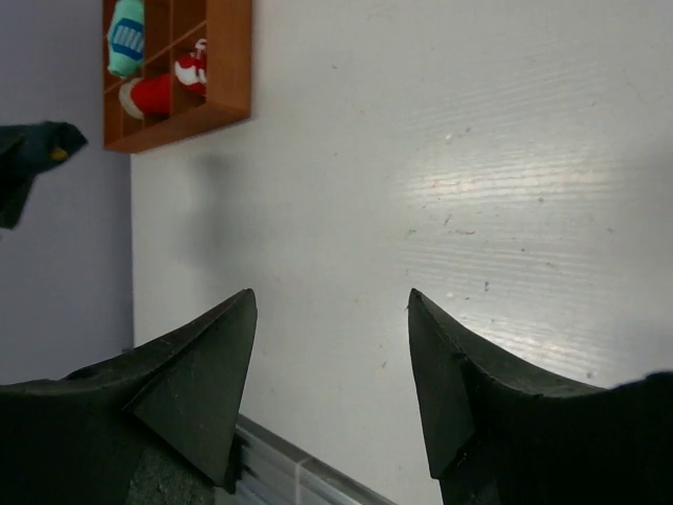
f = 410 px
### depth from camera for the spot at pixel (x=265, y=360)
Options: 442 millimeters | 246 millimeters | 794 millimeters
442 millimeters

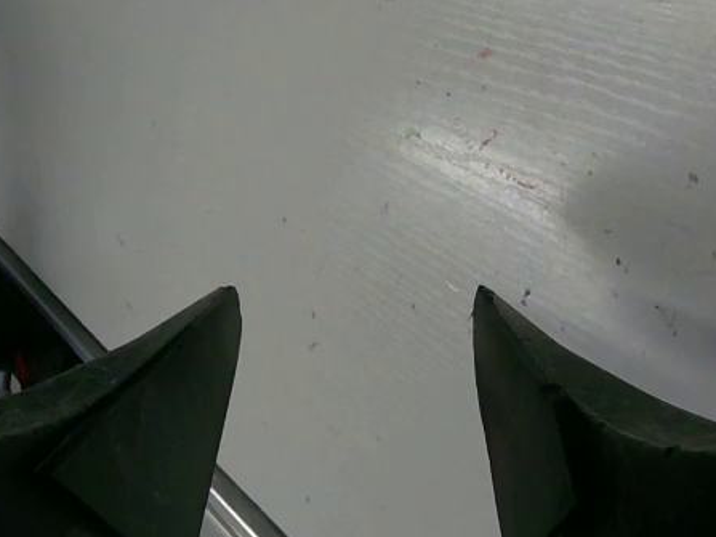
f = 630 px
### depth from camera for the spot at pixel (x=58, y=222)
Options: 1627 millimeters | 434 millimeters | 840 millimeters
434 millimeters

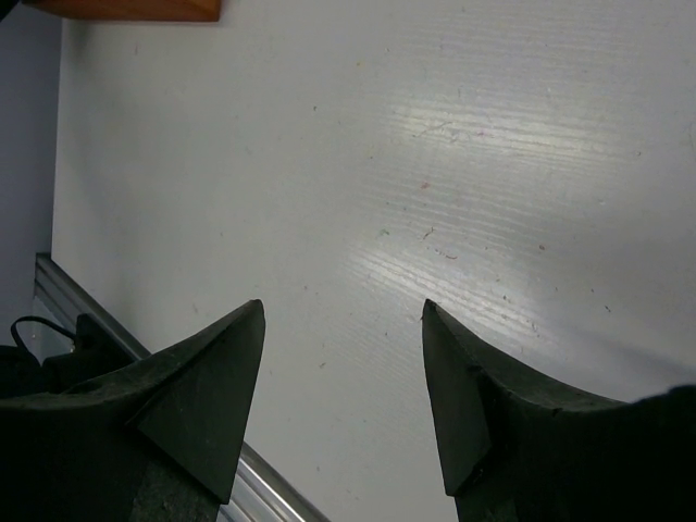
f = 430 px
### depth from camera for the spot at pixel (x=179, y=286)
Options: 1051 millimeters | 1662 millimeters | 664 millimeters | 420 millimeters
420 millimeters

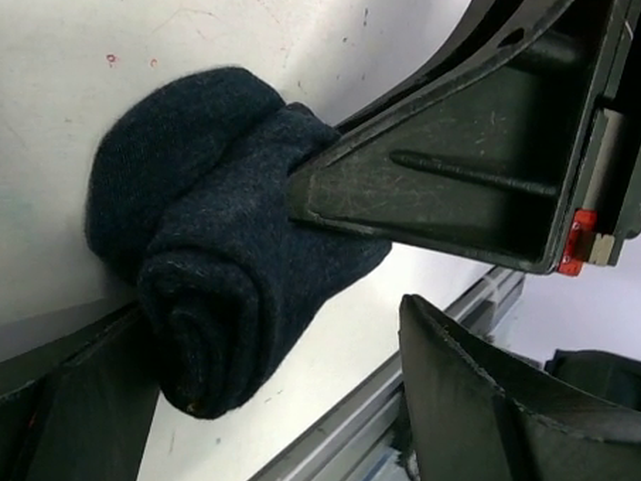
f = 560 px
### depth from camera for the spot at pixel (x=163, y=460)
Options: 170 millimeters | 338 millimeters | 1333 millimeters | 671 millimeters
170 millimeters

